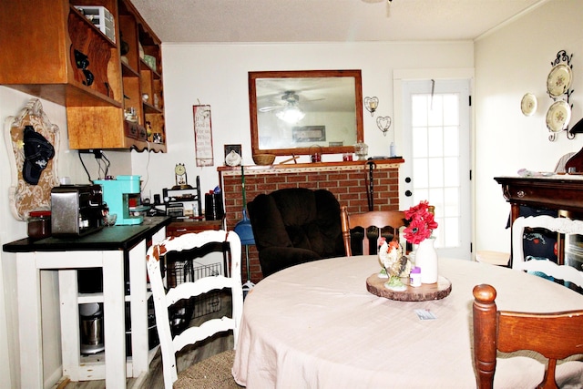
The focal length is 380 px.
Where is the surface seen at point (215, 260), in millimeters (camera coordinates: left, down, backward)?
(816, 703, -4082)

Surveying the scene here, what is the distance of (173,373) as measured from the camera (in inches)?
50.7

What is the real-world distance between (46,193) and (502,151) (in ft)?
13.1

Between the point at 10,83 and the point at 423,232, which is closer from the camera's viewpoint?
the point at 423,232

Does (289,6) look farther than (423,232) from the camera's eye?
Yes

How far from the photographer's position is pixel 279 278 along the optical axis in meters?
1.56

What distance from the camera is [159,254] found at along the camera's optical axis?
1314 millimetres

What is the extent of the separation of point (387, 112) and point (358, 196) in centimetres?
101

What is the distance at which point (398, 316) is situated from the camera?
1138 millimetres

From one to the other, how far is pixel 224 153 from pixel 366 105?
5.45 ft

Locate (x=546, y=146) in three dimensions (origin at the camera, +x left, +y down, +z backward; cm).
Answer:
(-221, -42, -331)

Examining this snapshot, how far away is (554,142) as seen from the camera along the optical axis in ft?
10.6

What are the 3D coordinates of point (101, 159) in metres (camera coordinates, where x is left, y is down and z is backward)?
(1.51, -0.28, -3.03)

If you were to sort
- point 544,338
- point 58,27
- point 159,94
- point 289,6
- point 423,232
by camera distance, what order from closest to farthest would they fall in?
point 544,338 → point 423,232 → point 58,27 → point 289,6 → point 159,94

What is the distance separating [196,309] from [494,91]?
3.71 m

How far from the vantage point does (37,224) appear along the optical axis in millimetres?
1974

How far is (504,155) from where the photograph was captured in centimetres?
387

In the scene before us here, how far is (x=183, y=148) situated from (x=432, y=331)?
11.5 feet

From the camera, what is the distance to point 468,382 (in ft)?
2.63

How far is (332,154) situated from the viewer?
420cm

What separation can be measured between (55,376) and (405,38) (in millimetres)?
4273

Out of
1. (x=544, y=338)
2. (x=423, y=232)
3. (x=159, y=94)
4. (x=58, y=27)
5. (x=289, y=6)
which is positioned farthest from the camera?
(x=159, y=94)

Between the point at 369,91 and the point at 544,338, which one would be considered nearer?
the point at 544,338
